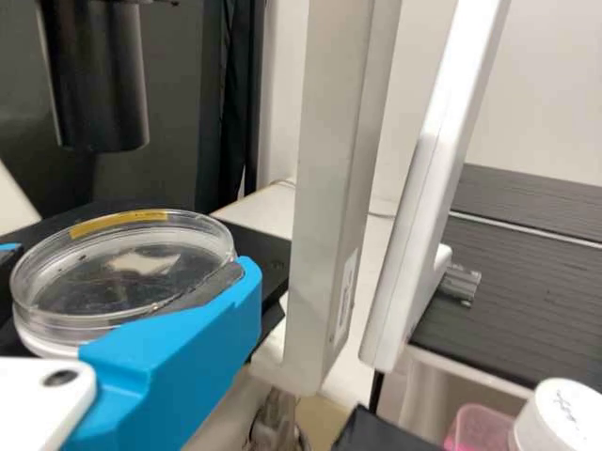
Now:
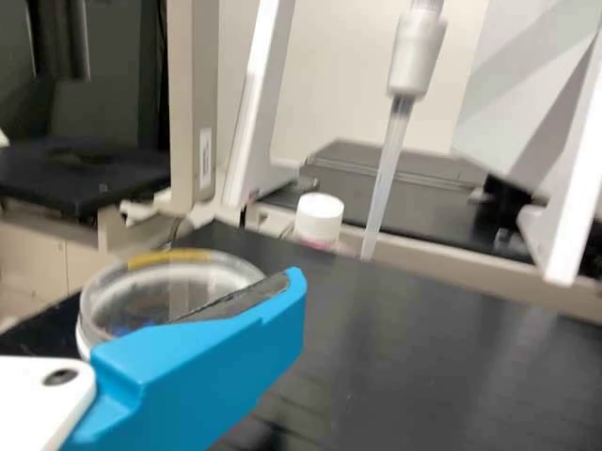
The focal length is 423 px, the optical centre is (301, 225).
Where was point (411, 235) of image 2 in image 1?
out of view
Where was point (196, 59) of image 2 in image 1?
[356, 148]
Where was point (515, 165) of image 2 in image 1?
out of view
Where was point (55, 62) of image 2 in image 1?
[91, 131]
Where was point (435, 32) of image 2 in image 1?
out of view
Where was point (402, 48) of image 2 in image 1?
out of view
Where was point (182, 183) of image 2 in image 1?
[308, 349]
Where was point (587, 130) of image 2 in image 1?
out of view
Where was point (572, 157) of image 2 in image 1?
out of view
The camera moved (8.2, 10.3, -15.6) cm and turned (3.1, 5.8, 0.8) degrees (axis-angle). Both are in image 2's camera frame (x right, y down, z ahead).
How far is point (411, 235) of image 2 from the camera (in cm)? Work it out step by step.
Match in image 1: out of view, so can't triangulate
Depth ≈ 37.4 cm
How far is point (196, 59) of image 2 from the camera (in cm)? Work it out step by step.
Match in image 1: (356, 148)
Lens distortion: small
With the camera's turn undone = (356, 148) rotated by (-3.1, -5.8, -0.8) degrees = (312, 172)
Shift in x = 312 − 196 = 116 px
Pixels from centre = 312 − 301 = 11 px
Depth = (focal length × move right − pixels from centre × move ahead) / shift = (423 × 8.2 − 11 × (-15.6)) / 116 = (3468.6 − (-171.6)) / 116 = 3640.2 / 116 = 31.4 cm
